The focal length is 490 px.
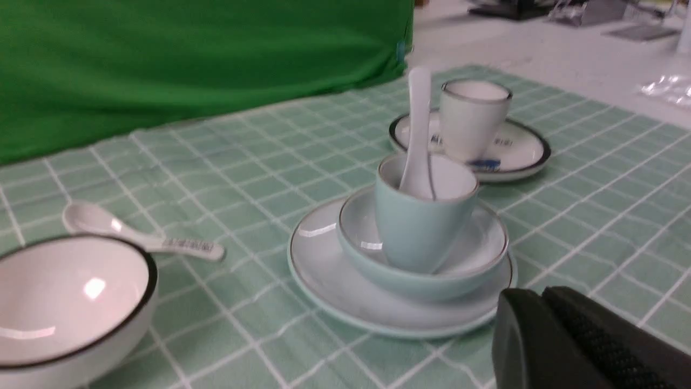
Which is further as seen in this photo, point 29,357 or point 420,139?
point 420,139

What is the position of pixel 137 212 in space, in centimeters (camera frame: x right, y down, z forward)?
(-19.3, 1.1, 45.2)

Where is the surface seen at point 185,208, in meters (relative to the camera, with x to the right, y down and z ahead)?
(-0.152, 0.007, 0.462)

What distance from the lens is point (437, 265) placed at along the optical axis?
1.228 ft

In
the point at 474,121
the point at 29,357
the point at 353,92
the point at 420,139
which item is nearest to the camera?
the point at 29,357

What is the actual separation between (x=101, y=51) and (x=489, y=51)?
2.650 ft

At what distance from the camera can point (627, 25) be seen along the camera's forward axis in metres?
1.41

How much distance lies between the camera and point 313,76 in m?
0.75

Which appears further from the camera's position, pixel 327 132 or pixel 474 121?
pixel 327 132

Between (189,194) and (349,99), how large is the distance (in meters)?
0.35

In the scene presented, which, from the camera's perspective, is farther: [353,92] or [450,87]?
[353,92]

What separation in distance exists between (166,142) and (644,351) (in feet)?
1.86

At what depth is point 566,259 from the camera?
42.9 centimetres

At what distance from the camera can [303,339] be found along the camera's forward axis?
0.33 meters

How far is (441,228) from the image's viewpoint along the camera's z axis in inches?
13.27

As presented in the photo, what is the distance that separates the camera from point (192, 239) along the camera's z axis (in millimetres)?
419

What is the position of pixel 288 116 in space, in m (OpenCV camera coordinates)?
(-0.082, -0.117, 0.681)

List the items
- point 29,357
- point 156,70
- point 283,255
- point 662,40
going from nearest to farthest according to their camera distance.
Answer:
point 29,357, point 283,255, point 156,70, point 662,40

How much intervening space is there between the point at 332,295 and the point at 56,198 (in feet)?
0.97

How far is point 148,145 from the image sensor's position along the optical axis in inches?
22.30

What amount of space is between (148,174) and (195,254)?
0.16 m

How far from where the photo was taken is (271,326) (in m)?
0.34

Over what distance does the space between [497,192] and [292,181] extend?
221mm
